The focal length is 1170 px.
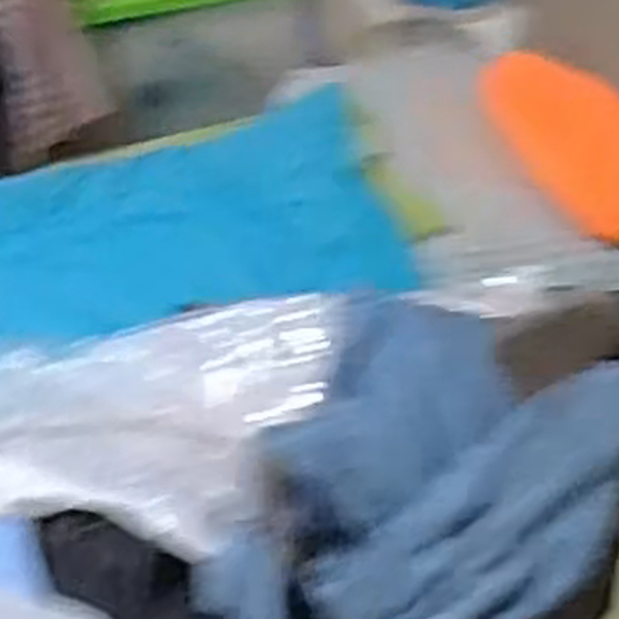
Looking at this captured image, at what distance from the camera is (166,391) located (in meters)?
1.210

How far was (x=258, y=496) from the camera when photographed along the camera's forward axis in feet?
3.365

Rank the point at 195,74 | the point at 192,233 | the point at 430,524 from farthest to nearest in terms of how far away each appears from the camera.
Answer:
1. the point at 195,74
2. the point at 192,233
3. the point at 430,524

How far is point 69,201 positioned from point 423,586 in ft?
3.323

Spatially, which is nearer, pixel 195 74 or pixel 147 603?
pixel 147 603

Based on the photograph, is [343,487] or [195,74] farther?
[195,74]

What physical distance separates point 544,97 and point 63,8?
73.0cm

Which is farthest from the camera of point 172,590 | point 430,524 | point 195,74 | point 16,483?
point 195,74

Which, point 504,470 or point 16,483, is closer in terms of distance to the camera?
point 504,470

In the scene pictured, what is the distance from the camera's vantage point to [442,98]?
1.806m

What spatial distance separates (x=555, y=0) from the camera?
1775 mm

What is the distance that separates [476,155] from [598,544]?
1042 millimetres

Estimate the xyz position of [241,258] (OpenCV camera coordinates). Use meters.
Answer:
(-0.087, -0.066, 1.517)

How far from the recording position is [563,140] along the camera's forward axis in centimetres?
164.6

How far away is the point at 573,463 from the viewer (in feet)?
2.579

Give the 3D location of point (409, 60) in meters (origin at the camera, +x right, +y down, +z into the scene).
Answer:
(0.157, -0.393, 1.884)

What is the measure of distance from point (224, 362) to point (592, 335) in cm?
46.4

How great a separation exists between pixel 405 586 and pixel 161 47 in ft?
4.323

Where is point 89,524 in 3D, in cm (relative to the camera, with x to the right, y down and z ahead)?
(-18.7, 18.3, 98.4)

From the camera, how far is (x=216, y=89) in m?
1.943

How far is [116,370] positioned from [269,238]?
0.350 m

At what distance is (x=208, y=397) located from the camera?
3.946ft

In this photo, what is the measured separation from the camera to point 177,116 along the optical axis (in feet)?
6.319
